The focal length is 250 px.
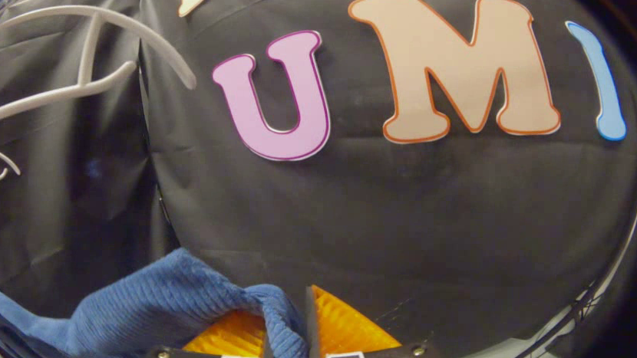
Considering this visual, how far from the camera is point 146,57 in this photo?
0.597 metres

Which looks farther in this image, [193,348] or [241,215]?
[241,215]

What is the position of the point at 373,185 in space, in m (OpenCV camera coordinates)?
(0.105, 0.014, 0.457)

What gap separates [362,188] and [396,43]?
0.309 metres

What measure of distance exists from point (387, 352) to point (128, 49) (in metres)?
1.022

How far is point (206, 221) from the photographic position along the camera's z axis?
2.191 feet

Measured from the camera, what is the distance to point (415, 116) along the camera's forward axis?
0.380 metres

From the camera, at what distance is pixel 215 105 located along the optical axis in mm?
547

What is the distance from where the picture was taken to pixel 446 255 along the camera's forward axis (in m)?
0.429

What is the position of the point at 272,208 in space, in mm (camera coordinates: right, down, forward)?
(-107, 78, 564)

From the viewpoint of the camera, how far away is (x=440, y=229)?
1.389 feet

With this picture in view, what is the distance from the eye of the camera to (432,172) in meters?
0.404

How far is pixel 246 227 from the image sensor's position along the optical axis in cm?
61.3

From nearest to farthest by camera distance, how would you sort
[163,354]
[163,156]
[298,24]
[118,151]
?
[163,354], [298,24], [118,151], [163,156]

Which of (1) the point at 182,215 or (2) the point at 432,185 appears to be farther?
(1) the point at 182,215

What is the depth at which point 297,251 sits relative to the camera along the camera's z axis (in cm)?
57.0

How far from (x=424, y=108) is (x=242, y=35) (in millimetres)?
420

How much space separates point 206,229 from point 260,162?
33.3 centimetres

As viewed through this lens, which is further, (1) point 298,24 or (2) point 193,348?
(1) point 298,24

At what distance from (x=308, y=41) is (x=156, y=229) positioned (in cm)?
76.1

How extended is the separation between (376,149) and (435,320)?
50.9cm

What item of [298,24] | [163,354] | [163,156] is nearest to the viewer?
[163,354]

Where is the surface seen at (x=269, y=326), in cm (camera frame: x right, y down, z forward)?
(-1.9, 7.4, 8.8)
